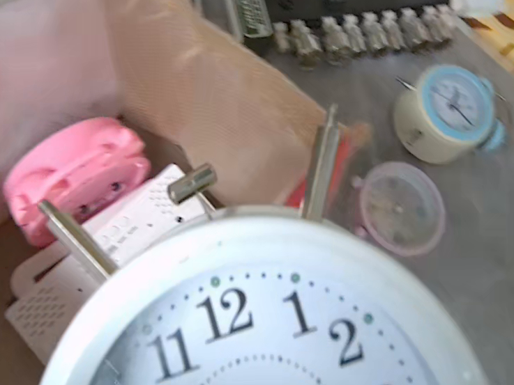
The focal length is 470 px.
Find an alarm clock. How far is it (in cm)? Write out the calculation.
Pixel: (444, 118)
Endpoints: (394, 128), (494, 99)
Span in the image = √((494 - 394)² + (128 - 99)²) = 104 px
Actual span ≈ 9.8 cm
Depth = focal length · actual span / span in the image = 470 · 9.8 / 104 = 44.3 cm
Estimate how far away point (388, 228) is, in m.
0.43
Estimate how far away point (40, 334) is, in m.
0.33
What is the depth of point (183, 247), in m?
0.08
